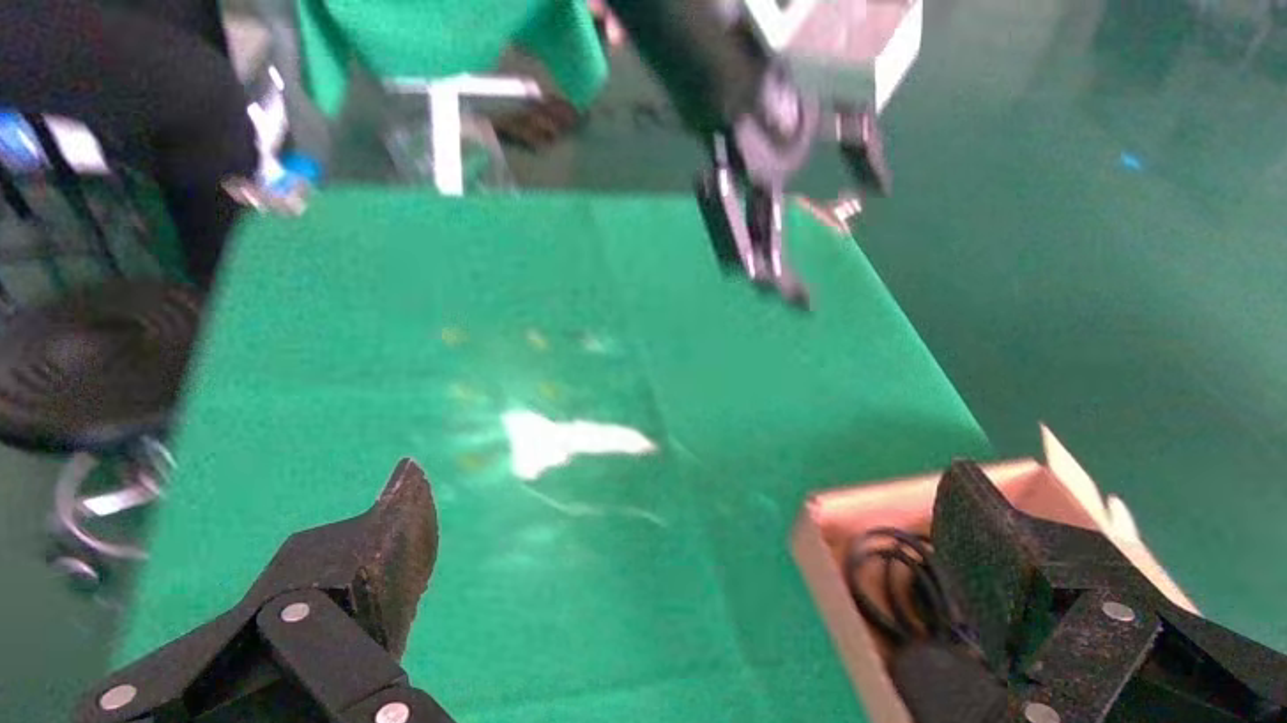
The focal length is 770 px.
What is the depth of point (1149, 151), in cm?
283.0
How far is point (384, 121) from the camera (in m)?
2.394
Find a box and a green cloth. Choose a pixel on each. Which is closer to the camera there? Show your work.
Box: at (1049, 487), depth ≈ 50.5 cm
Green cloth: at (451, 52), depth ≈ 152.1 cm
Compare the depths: 50.5 < 152.1
Closer: box
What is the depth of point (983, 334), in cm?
194.0
